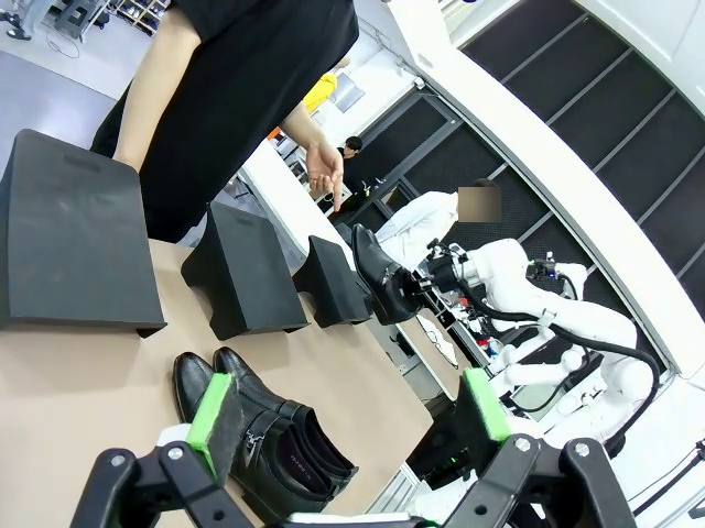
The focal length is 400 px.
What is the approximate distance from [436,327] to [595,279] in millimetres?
2230

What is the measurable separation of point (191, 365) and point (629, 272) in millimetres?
4040

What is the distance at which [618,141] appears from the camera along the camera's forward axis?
11.055 ft

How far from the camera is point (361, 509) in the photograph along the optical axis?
1.927 ft

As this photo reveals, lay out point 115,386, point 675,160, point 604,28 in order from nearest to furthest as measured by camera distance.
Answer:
point 115,386
point 675,160
point 604,28

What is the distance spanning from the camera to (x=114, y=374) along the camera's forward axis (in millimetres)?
409

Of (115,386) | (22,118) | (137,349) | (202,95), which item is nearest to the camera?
(115,386)

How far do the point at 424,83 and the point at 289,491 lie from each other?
16.189 feet

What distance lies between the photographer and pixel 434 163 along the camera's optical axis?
15.010 feet

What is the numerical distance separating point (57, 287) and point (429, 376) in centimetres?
191.5

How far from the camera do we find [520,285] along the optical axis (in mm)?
870

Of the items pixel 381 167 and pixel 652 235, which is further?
pixel 381 167

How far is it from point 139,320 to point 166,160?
0.413 m

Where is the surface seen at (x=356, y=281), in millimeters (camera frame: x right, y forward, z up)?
(13, 1184, -33)

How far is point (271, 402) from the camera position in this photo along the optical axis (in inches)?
20.14

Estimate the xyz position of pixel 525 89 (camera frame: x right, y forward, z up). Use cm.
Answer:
(195.7, 389.2, 203.3)

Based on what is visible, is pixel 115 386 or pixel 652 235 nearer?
pixel 115 386

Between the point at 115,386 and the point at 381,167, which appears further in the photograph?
the point at 381,167

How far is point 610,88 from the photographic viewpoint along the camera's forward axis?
341.9cm

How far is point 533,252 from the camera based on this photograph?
3995 millimetres

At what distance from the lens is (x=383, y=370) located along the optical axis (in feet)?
3.730

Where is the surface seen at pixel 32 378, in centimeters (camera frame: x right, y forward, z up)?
(-32.9, 30.6, -11.2)

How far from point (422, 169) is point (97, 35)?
12.795 feet
